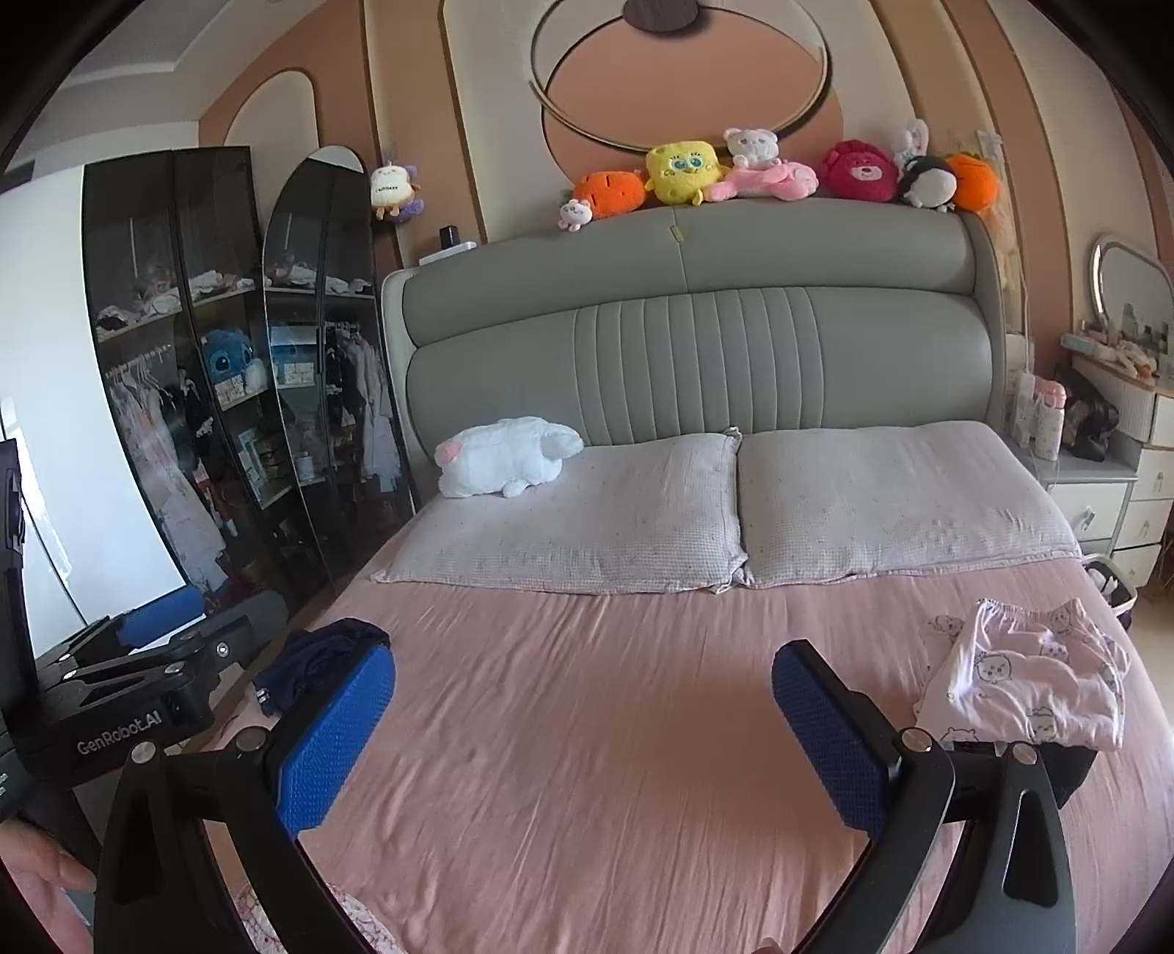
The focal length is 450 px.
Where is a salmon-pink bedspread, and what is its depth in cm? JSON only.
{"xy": [577, 773], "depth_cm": 43.4}
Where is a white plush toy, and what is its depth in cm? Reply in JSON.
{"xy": [511, 455], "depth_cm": 91.2}
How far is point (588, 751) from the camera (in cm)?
45.9
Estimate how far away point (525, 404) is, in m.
1.02
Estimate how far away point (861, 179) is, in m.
0.67
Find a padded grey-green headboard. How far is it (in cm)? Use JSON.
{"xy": [752, 316], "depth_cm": 84.7}
